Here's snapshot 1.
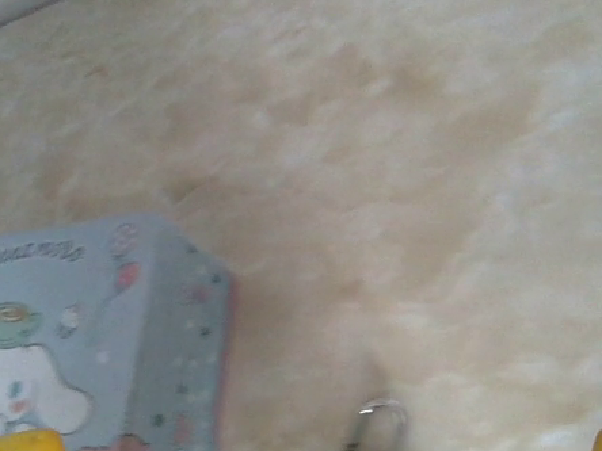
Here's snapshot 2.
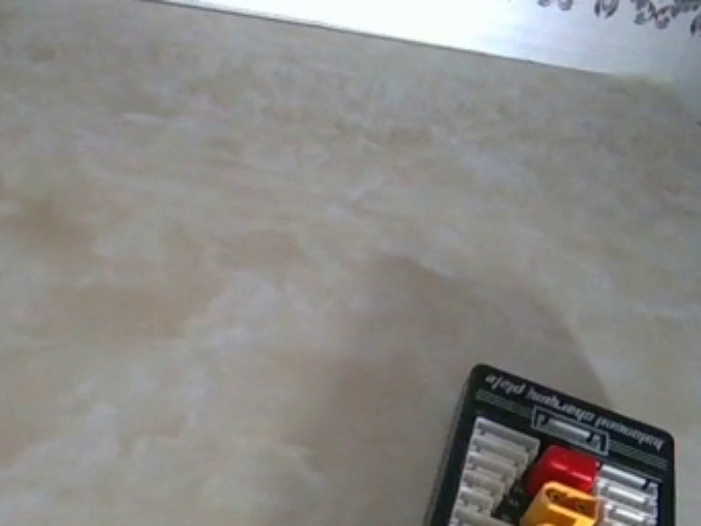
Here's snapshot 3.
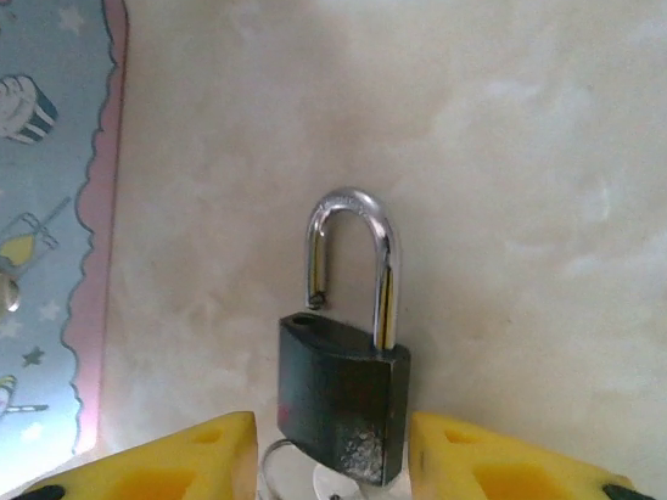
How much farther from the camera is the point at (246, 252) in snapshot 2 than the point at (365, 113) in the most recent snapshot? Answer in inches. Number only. 8.6
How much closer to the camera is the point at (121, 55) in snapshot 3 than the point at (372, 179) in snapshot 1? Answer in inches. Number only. 6.6
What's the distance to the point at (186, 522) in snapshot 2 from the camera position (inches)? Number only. 8.6
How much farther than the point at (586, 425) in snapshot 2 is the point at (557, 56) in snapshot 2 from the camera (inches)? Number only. 10.3
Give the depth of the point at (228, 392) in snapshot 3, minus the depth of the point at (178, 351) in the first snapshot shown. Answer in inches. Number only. -4.5
